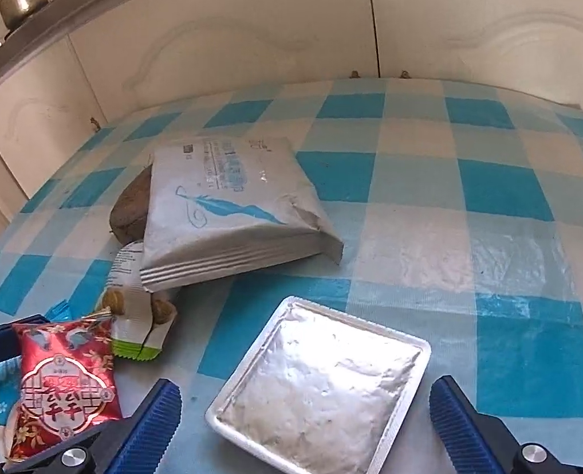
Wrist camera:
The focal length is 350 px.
| point [331, 353] or point [393, 113] nearer camera | point [331, 353] |
| which farther point [284, 36] vs point [393, 196] | point [284, 36] |
| more remote of point [479, 89] and point [155, 77] | point [155, 77] |
